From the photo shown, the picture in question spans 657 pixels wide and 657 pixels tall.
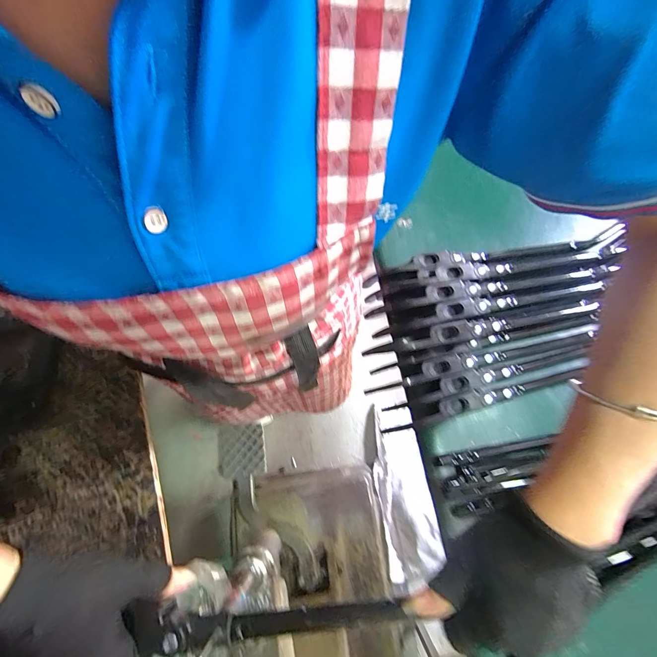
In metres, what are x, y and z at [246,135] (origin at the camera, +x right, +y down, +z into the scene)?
(-0.034, -0.080, 0.139)

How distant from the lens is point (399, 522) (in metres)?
1.048

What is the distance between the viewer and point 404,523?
104.2cm

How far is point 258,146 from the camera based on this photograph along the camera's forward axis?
0.144 meters

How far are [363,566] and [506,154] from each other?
44.20 inches

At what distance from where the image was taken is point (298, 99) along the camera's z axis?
5.46 inches

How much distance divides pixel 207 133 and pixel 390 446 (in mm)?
1156

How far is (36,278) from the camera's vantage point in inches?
6.28

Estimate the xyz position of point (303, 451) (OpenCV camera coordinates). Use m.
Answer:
(-0.088, 0.433, 1.185)

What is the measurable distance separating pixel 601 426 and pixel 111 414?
59.1 cm

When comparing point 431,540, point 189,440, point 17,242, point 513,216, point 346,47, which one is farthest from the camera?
point 189,440

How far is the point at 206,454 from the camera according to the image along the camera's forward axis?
119.0 centimetres

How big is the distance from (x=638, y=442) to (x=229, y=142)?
0.279 metres

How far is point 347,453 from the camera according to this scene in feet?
3.871

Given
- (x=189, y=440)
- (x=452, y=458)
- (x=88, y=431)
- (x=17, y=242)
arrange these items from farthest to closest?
(x=189, y=440)
(x=88, y=431)
(x=452, y=458)
(x=17, y=242)

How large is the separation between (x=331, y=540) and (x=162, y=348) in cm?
101.1

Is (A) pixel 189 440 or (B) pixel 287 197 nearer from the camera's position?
(B) pixel 287 197

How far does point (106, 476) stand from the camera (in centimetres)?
48.6

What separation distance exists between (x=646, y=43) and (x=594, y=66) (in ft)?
0.055

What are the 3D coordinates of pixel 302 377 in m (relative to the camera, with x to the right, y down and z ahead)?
(-0.033, 0.062, 0.425)

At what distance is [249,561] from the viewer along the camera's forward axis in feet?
1.129

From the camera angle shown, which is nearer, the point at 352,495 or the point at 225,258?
the point at 225,258

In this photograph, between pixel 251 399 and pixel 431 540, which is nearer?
pixel 251 399
